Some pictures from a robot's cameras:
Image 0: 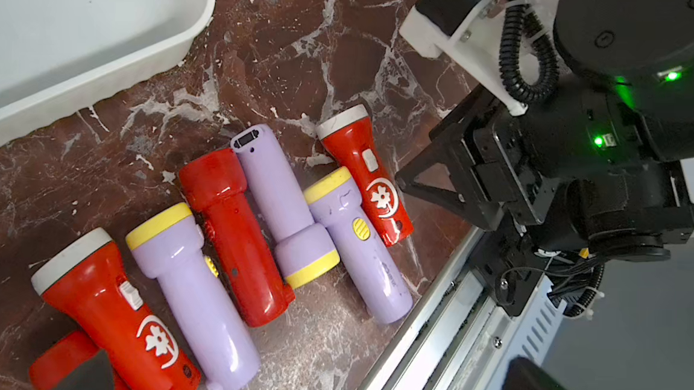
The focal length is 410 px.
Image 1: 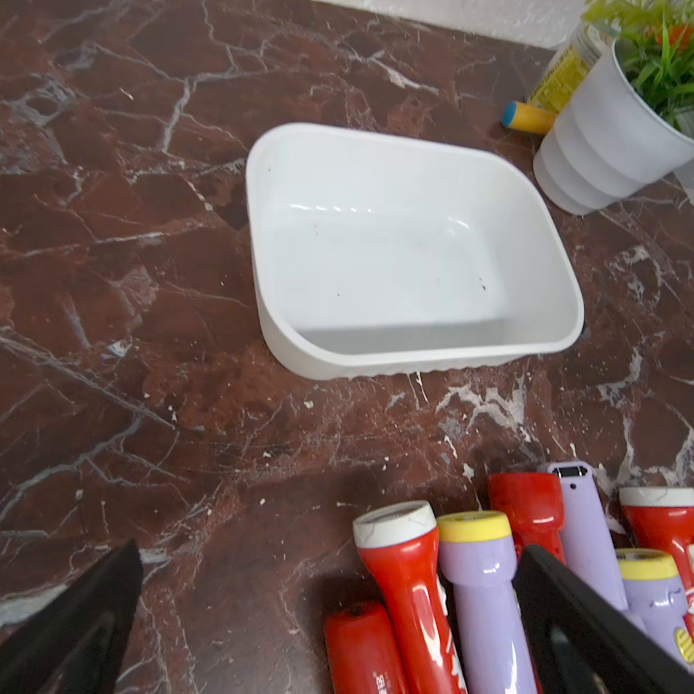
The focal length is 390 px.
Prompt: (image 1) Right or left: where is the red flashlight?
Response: Right.

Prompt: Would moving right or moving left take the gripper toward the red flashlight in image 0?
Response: Left.

